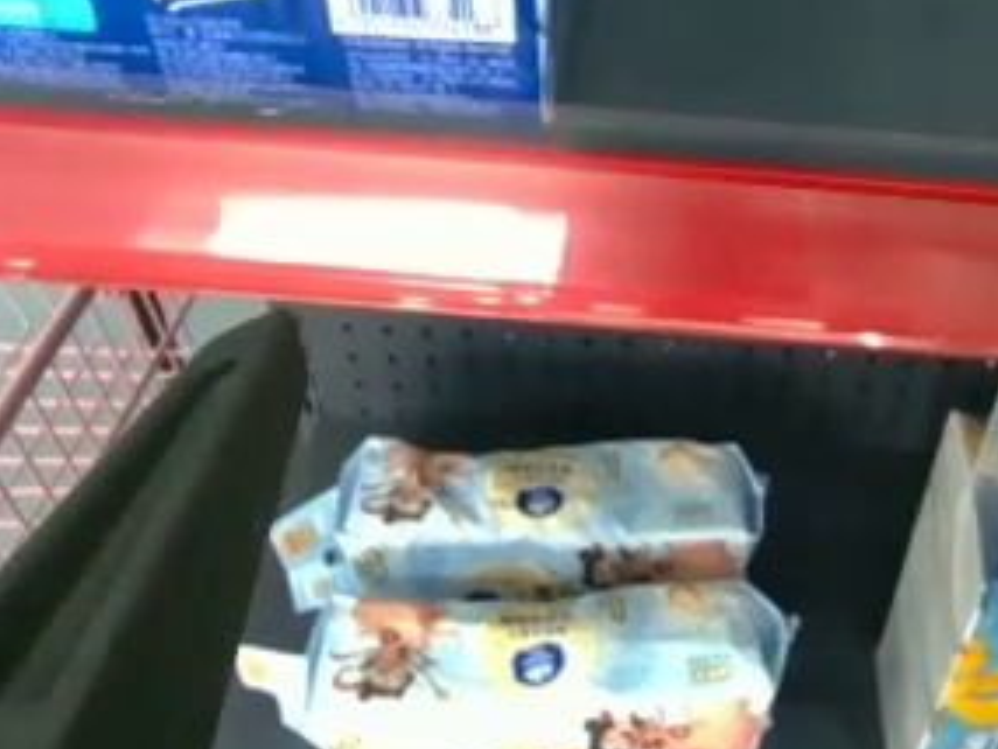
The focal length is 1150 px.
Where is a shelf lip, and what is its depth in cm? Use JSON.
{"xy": [789, 253], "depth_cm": 26.0}
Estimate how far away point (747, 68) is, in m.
0.274
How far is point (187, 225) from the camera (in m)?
0.259
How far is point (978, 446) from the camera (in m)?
0.485
